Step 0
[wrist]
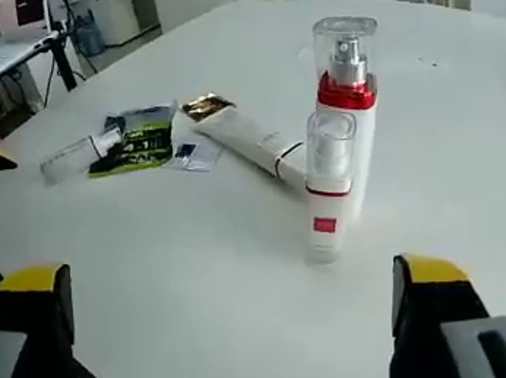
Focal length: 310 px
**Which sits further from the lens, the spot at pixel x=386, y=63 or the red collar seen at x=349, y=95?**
The spot at pixel x=386, y=63.

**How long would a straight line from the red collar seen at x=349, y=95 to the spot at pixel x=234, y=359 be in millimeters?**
189 mm.

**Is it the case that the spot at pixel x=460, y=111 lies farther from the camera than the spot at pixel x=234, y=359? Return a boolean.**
True

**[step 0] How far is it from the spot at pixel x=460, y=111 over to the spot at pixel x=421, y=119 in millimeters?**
71 mm.

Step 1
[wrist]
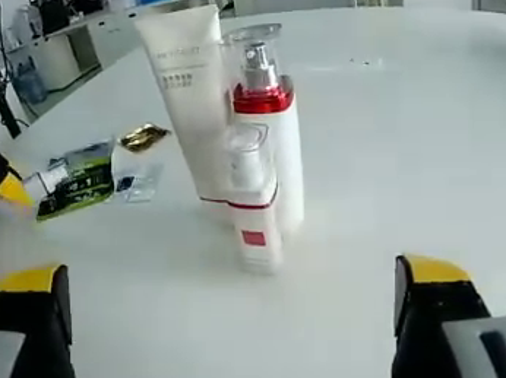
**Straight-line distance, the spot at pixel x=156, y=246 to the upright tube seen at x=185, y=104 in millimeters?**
139 mm.

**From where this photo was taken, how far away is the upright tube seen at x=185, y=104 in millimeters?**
203 mm.

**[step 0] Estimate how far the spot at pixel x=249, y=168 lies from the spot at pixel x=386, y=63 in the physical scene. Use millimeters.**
343 mm.

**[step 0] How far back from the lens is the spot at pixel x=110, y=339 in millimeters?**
203 mm.

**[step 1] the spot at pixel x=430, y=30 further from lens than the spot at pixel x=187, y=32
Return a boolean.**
True

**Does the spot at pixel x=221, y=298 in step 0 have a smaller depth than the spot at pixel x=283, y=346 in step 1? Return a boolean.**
False

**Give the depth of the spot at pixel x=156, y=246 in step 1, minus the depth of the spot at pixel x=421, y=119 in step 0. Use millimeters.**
-78 mm.

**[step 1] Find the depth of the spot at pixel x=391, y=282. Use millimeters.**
209 mm.

